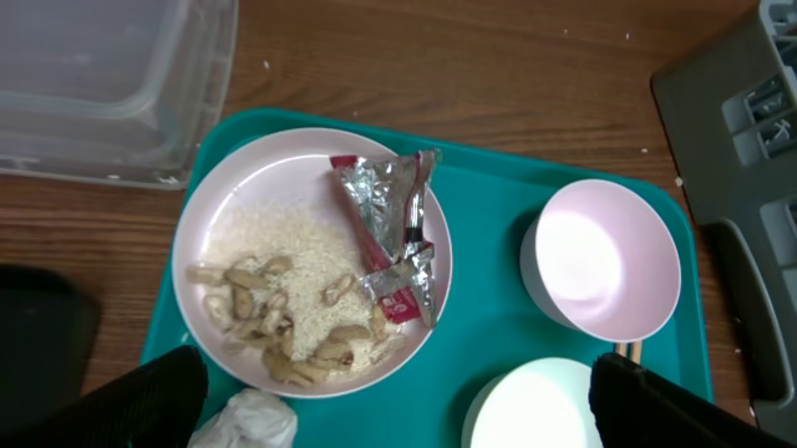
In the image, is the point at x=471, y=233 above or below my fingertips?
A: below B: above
B
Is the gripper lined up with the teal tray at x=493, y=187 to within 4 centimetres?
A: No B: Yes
A
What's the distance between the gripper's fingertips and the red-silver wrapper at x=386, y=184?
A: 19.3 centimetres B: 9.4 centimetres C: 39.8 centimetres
A
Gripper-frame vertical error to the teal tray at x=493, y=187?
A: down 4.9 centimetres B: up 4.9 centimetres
A
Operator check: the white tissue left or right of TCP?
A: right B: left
B
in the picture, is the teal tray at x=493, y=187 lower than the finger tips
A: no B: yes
A
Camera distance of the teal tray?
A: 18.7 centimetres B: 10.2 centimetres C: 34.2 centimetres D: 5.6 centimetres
C
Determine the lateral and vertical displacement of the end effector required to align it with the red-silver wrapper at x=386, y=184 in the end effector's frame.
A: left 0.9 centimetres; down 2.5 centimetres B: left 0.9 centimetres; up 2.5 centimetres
A
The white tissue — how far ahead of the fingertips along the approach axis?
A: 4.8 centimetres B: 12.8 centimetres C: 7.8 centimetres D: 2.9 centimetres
C
